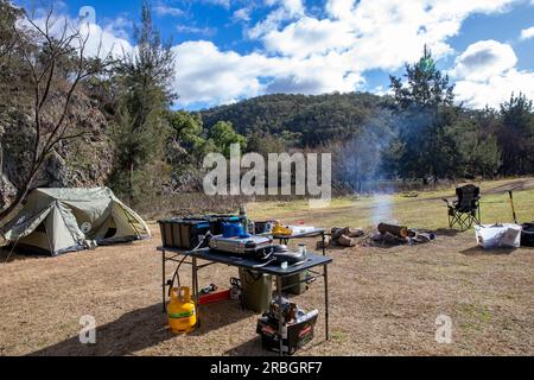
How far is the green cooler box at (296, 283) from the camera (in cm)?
462.1
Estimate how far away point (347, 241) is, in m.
7.279
